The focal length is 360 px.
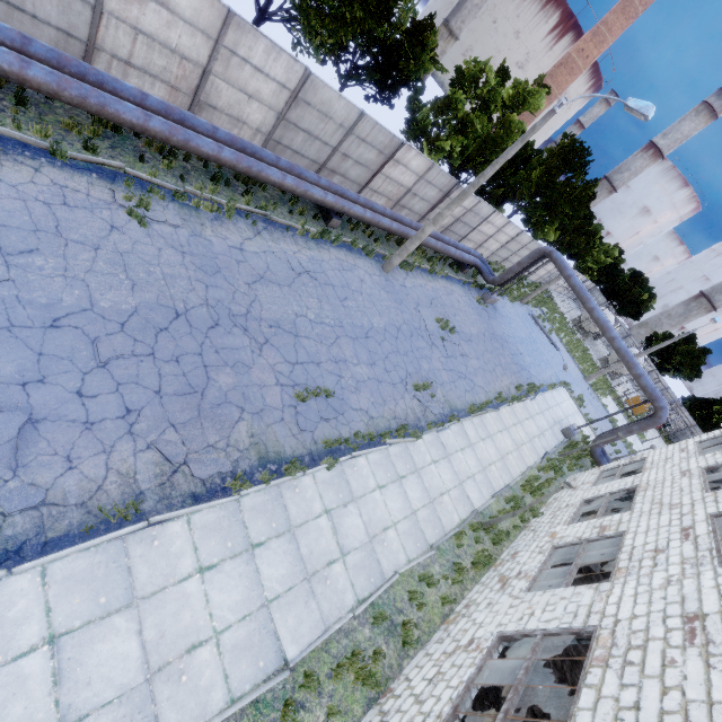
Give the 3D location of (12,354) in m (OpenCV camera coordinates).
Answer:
(-5.87, -0.10, 6.09)

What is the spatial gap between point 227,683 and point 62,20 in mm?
15526

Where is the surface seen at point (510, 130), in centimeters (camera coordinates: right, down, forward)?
(1214, -1873, 2931)

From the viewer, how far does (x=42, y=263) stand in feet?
23.5

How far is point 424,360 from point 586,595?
954 cm

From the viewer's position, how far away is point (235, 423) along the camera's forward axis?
8156mm

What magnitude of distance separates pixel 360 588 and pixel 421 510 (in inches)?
127

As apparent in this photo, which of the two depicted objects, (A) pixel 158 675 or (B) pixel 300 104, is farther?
(B) pixel 300 104

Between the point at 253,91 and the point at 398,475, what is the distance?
13.9 meters

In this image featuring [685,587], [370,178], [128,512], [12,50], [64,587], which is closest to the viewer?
[64,587]

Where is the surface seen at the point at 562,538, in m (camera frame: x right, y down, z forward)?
(6.30, 5.56, 11.29)

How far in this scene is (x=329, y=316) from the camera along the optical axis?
496 inches

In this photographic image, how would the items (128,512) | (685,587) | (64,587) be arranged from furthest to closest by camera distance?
(685,587)
(128,512)
(64,587)

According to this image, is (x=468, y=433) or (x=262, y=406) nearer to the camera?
(x=262, y=406)

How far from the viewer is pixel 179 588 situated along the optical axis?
5.99 metres

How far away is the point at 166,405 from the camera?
24.0 ft

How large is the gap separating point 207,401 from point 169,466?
5.18 feet

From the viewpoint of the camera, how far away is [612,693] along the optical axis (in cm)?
498

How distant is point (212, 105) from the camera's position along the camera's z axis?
12555 millimetres

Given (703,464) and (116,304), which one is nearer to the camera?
(116,304)

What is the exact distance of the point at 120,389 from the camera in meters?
6.92

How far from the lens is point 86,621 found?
5.10 m

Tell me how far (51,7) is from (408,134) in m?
17.2
